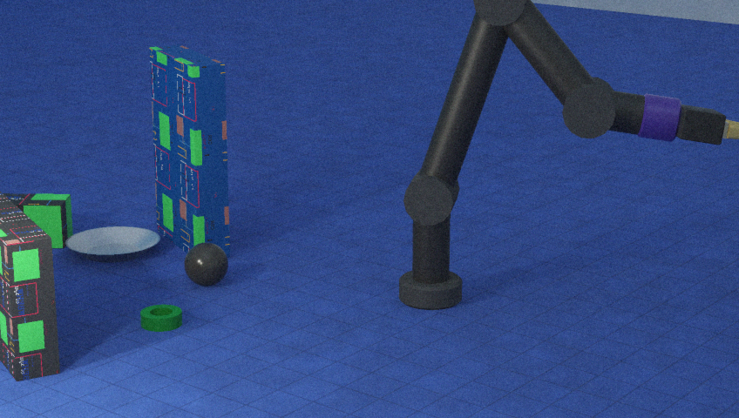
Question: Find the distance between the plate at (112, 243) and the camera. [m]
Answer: ~2.34 metres

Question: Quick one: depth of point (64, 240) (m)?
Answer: ~2.32 metres

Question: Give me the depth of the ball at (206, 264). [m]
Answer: ~2.11 metres

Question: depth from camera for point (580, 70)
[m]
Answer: ~1.92 metres

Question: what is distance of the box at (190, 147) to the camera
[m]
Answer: ~2.22 metres

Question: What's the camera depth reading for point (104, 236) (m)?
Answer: ~2.35 metres

